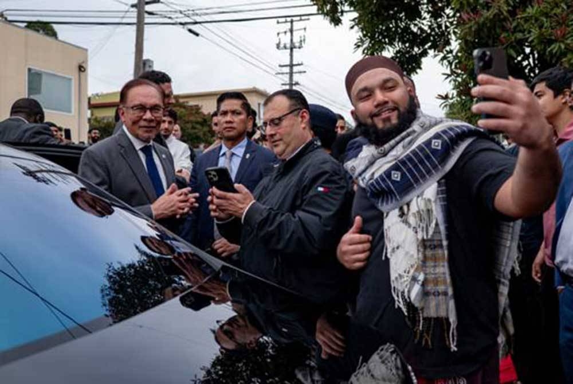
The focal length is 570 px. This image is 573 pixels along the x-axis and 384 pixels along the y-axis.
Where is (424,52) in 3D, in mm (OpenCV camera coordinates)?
(1695, -1709, 6996)

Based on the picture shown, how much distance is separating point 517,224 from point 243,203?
120cm

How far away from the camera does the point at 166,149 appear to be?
3.68 meters

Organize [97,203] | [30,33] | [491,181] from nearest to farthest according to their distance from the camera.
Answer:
[491,181], [97,203], [30,33]

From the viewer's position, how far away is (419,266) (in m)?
1.79

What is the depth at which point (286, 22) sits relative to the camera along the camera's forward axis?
131ft

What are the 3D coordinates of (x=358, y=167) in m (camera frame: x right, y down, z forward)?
(0.27, -0.09, 2.15)

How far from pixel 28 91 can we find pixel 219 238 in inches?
763

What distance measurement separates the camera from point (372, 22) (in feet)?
22.2

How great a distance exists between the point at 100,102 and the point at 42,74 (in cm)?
3951

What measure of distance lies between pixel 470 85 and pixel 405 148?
385 cm

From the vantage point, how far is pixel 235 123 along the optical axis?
4059 mm

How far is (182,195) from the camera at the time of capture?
2979 millimetres

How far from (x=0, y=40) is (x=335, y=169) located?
19553 mm

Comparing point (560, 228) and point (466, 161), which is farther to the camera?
point (560, 228)

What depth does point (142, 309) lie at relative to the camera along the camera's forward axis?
1584 millimetres

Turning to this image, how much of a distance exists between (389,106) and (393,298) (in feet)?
2.27

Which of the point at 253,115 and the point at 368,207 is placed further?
the point at 253,115

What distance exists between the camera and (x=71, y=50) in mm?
21797

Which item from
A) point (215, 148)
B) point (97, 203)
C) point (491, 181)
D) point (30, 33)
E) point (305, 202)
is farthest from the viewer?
point (30, 33)

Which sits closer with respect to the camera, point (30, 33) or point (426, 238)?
point (426, 238)

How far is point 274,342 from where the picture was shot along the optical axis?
164 centimetres

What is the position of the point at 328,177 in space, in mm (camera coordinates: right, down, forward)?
(187, -66, 2570)
